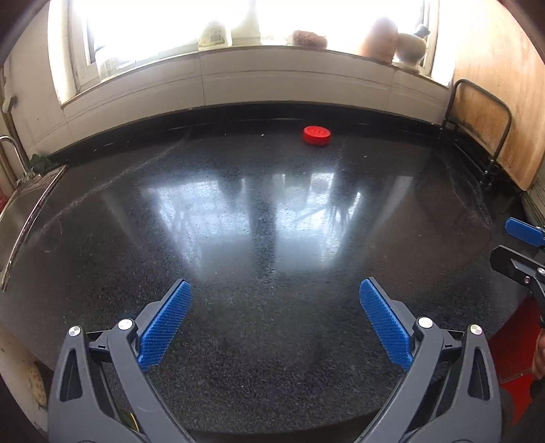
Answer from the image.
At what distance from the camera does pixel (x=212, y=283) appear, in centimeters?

18.5

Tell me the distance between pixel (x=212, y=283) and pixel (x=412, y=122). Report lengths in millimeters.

608

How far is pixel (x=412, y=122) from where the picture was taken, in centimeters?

43.8

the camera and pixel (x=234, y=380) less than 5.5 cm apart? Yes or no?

No

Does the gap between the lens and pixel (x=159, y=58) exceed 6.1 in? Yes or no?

Yes

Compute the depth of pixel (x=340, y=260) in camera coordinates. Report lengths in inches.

8.0

